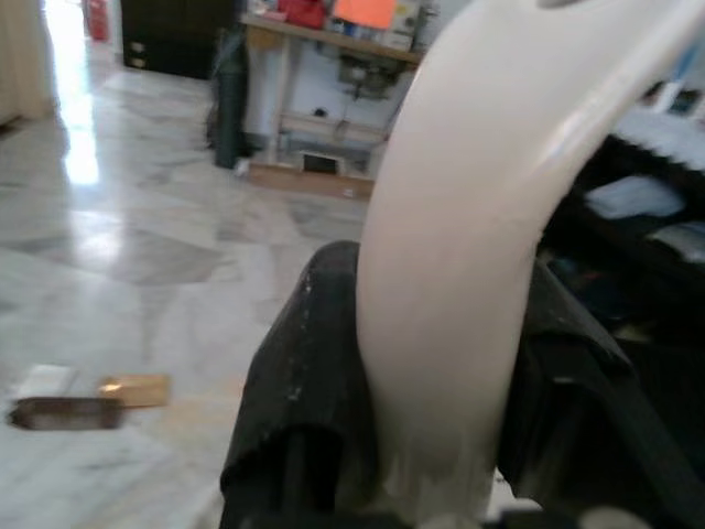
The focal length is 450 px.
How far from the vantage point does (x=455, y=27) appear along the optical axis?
8.2 centimetres

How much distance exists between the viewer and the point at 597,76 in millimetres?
69

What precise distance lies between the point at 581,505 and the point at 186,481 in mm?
923

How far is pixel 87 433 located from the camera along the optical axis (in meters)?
0.872

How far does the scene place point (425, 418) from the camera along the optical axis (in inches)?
2.37

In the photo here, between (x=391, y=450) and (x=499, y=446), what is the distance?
0.016 meters

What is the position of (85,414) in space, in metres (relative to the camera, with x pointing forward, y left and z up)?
(0.873, 0.523, -0.307)

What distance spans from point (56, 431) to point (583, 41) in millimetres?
1069

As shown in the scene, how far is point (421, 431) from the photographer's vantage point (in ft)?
0.199

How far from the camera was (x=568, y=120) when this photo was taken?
0.072 m

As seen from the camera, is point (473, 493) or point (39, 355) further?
point (39, 355)

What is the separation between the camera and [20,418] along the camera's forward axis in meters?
0.858

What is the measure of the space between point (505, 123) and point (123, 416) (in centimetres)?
103.0

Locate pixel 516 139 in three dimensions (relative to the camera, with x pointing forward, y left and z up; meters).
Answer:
(0.076, -0.028, 0.020)

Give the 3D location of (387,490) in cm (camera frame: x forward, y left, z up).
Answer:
(6.6, -0.5, -3.4)

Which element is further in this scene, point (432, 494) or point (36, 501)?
point (36, 501)

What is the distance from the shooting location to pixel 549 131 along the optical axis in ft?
0.241

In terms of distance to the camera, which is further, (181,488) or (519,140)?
(181,488)

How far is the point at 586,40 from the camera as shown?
0.229ft

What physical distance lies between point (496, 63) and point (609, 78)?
0.018 m

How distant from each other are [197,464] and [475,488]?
3.059ft
